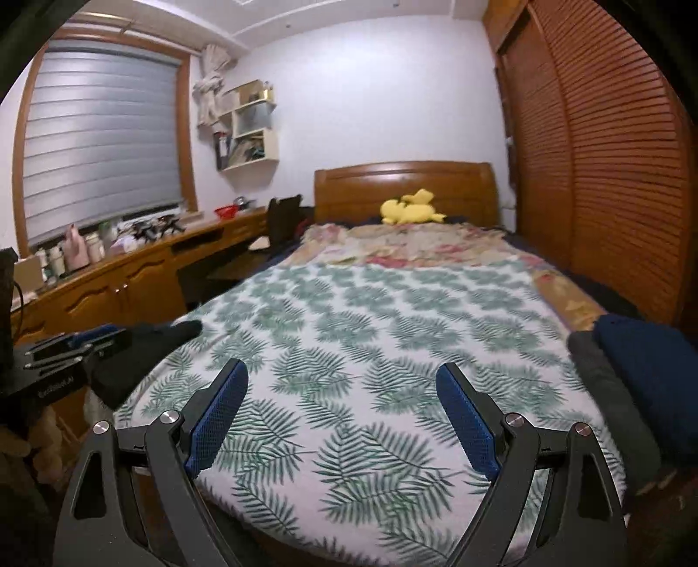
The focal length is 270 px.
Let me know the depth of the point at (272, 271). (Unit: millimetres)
That's 1263 millimetres.
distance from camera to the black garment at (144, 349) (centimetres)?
Close to 53.7 centimetres.
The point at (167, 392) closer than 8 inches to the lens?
No.
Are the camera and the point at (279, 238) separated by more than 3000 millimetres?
No.
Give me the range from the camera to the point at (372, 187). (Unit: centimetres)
Close to 199.0 centimetres.
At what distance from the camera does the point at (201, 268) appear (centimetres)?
About 161.9 centimetres from the camera.
